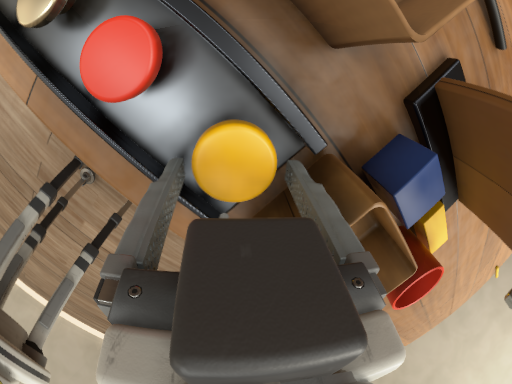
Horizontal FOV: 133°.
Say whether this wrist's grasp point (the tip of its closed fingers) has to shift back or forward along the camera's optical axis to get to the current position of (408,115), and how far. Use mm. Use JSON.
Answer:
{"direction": "forward", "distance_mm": 20}

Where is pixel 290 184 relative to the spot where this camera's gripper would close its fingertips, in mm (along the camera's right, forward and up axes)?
(41, -9, -13)

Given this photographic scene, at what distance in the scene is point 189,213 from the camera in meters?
0.219

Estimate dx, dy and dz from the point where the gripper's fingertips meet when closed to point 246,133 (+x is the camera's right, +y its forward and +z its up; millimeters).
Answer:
(10, -44, 15)

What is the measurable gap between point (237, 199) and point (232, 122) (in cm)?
5.0

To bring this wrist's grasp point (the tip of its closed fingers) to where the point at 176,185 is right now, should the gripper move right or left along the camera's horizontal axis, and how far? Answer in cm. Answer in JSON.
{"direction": "left", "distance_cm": 3.5}

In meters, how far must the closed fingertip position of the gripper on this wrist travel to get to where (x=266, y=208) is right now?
0.064

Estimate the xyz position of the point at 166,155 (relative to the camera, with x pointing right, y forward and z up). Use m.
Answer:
(-0.069, 0.160, 0.028)

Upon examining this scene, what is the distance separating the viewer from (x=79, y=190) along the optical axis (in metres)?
0.990

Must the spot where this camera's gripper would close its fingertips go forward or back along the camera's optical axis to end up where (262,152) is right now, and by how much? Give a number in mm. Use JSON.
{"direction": "back", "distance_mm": 37}

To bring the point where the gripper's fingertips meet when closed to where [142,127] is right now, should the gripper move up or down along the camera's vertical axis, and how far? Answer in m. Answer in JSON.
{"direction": "up", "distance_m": 0.030}

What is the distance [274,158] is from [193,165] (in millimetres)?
50

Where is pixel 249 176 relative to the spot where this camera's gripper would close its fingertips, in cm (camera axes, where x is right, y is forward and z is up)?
(1.2, -3.0, -0.8)

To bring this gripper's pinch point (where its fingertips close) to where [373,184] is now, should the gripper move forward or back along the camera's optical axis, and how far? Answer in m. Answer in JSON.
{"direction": "forward", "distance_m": 0.044}

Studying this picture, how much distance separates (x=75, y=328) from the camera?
182.8cm

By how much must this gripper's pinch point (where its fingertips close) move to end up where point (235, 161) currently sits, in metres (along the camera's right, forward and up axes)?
(0.003, -0.036, 0.000)

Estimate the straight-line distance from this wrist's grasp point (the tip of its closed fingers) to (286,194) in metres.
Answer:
0.061

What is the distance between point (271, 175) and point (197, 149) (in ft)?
0.159

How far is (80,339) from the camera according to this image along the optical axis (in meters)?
1.779

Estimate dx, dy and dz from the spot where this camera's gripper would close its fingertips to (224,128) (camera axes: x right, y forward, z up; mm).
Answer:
(-2, -46, 18)
